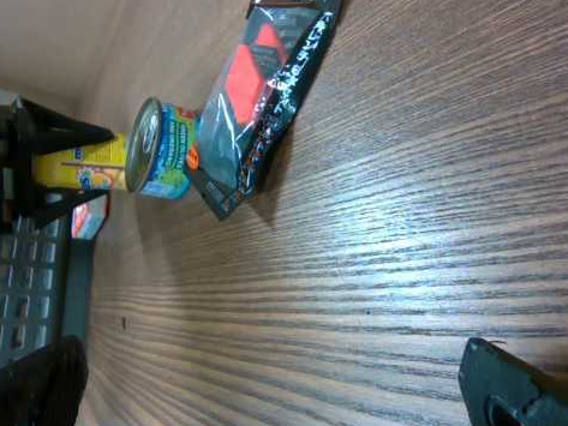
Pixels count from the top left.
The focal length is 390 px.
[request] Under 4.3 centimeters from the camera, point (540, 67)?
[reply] No
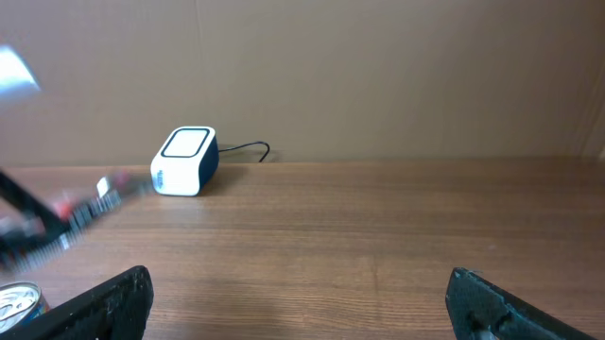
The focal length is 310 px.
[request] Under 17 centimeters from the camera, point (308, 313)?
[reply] No
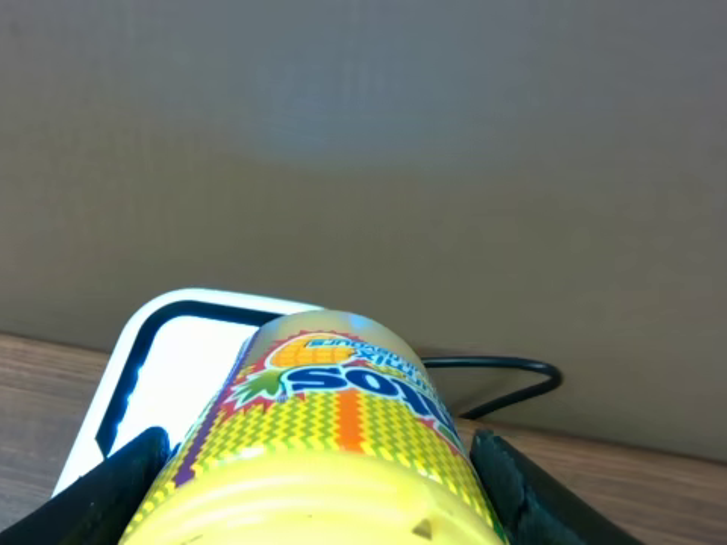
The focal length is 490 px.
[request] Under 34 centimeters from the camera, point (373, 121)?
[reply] Yes
